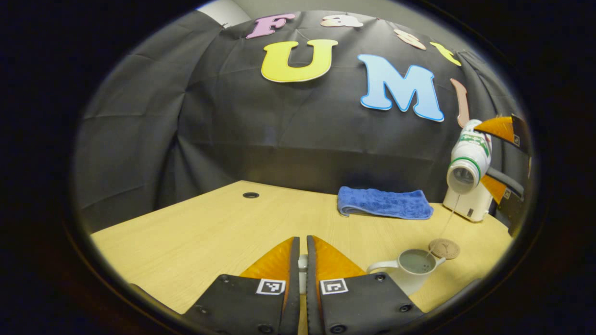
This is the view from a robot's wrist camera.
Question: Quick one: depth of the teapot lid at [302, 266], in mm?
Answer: 82

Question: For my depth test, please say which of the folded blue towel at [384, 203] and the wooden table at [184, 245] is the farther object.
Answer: folded blue towel

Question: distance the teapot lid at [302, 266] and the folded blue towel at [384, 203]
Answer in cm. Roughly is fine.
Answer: 45

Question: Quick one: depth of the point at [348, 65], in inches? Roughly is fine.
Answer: 19

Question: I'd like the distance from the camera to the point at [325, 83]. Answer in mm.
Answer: 519

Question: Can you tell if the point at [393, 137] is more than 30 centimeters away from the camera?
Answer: Yes

